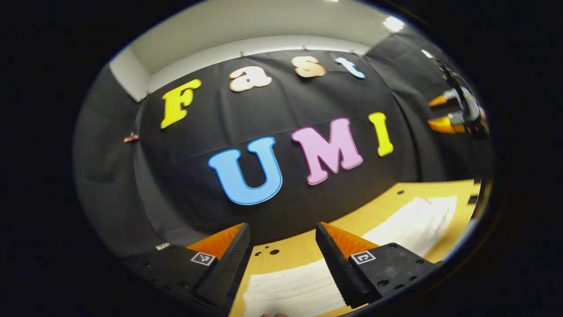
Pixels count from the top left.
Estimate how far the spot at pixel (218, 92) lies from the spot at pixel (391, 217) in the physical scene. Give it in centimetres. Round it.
Around 119cm
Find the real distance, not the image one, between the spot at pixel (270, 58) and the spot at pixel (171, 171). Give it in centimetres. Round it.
Around 96cm
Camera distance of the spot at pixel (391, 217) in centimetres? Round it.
Around 51cm
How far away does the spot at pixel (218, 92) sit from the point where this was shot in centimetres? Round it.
Around 63cm
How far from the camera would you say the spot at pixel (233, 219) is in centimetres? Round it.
Around 64cm
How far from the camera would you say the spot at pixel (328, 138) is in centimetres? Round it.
Around 70cm
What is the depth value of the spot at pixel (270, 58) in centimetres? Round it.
Around 67cm
